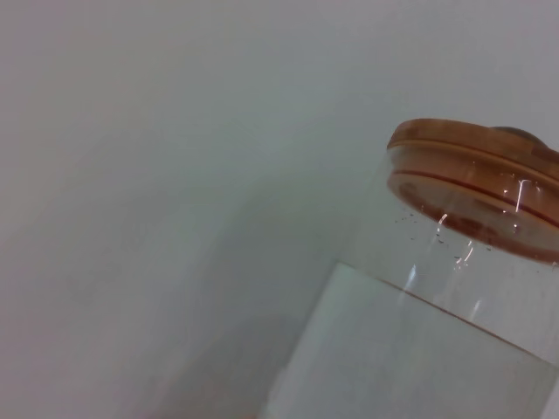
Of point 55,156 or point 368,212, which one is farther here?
point 368,212

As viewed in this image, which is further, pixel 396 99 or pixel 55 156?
pixel 396 99

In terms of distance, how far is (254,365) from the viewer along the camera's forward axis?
40.1cm

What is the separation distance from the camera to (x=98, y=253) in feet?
1.194

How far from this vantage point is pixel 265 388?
1.327ft

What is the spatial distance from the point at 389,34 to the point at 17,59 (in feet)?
0.881

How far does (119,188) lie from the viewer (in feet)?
1.200

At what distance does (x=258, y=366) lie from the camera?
0.402m

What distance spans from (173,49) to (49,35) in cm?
7.9

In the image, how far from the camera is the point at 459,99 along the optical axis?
43.7 cm

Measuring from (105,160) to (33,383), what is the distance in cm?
15.6

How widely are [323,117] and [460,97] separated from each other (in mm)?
121

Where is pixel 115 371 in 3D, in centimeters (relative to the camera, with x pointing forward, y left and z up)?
(37.2, 10.9, -11.0)

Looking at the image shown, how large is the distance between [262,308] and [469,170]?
0.636ft

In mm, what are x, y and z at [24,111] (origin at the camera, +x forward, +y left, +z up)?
(347, 160, 65)

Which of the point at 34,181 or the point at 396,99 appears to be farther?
the point at 396,99

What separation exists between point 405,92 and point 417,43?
0.132 ft

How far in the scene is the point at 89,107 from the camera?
1.174 ft

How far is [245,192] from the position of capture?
1.284 feet

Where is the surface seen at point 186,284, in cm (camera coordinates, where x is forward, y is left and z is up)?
(38.2, 6.2, -5.2)

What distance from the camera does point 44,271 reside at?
355 millimetres
